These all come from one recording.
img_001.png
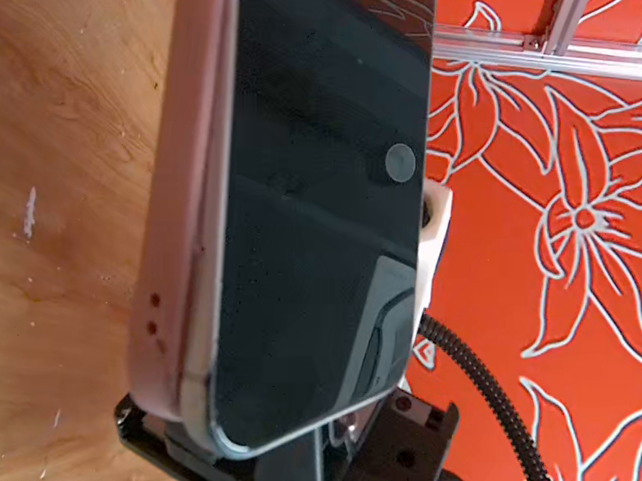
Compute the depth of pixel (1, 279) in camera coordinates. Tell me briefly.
The camera is 33.9 cm from pixel (1, 279).
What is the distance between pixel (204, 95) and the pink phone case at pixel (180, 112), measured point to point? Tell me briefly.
Somewhere around 0.5 cm.
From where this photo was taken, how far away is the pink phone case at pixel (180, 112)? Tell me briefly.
It's 9.0 cm away.
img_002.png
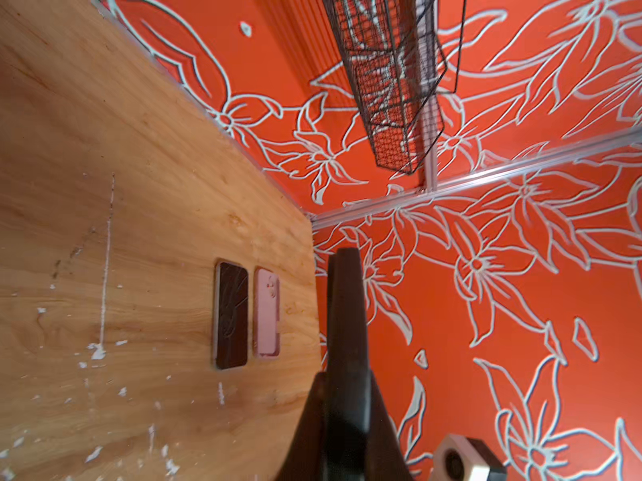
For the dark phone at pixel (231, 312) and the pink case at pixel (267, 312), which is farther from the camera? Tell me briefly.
The pink case is deeper.
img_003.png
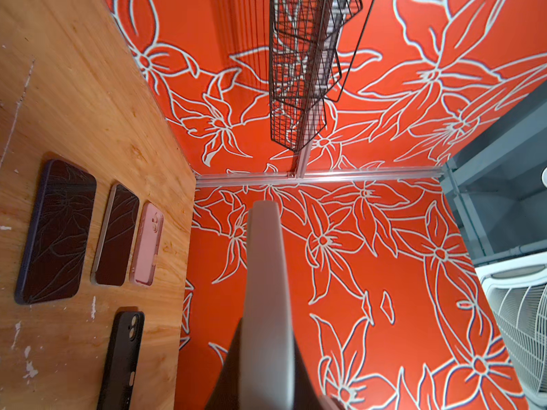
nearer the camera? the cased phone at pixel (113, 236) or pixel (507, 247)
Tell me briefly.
Going with the cased phone at pixel (113, 236).
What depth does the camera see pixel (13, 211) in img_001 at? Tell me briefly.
It's about 34.1 cm away.
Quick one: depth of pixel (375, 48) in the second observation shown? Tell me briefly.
Looks like 42.3 cm.
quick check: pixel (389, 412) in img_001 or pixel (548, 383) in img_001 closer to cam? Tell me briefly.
pixel (389, 412) in img_001
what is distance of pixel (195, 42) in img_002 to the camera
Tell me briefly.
Close to 41.4 cm.
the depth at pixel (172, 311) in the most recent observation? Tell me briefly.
I'd estimate 58.4 cm.
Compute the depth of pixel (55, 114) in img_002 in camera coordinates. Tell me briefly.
I'd estimate 27.3 cm.
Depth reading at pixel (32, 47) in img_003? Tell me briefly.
Approximately 22.7 cm.
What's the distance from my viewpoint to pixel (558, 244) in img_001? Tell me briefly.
Depth: 74.0 cm.
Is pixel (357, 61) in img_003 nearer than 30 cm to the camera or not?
No
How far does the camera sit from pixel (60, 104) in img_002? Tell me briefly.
Close to 27.9 cm.
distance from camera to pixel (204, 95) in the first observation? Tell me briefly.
Maybe 8.7 cm.
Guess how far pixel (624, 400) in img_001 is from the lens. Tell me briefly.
Roughly 67.5 cm.
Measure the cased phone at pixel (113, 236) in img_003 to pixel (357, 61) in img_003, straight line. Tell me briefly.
Around 57.5 cm, point to point.
